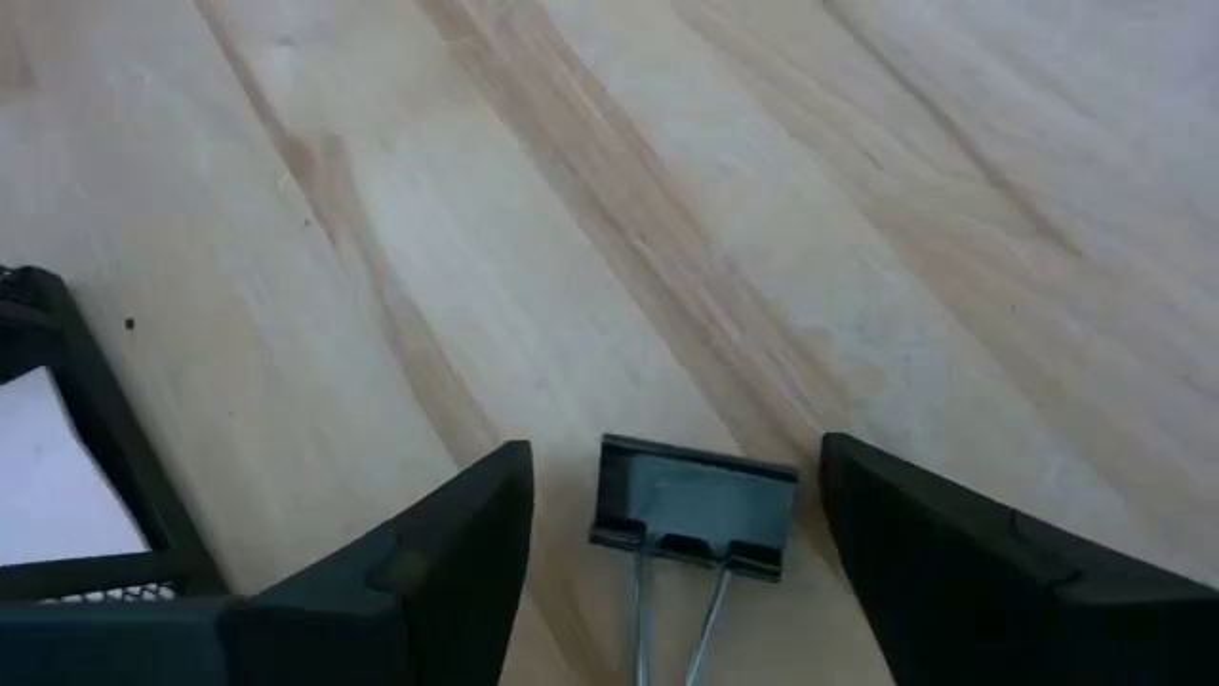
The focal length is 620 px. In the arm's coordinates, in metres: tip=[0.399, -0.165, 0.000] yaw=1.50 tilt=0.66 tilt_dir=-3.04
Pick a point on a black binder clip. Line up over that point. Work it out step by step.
Black binder clip: at (692, 504)
Going straight down, the gripper lands at: (671, 456)
Error right in the picture ~ 0.004 m
Error up in the picture ~ -0.008 m
Picture right, in the arm's axes = (cos(yaw), sin(yaw)) = (cos(1.50), sin(1.50)) = (0.071, 0.997)
Picture up, in the arm's axes = (-sin(yaw), cos(yaw)) = (-0.997, 0.071)
Move = error right * picture right + error up * picture up = 0.004 * (0.071, 0.997) + (-0.008) * (-0.997, 0.071) = (0.008, 0.003) m
Target = tip + move = (0.399, -0.165) + (0.008, 0.003) = (0.407, -0.162) m
Length of the move = sqrt(0.008**2 + 0.003**2) = 0.009 m
Already lined up (within 0.02 m)? 0.009 < 0.02, so yes
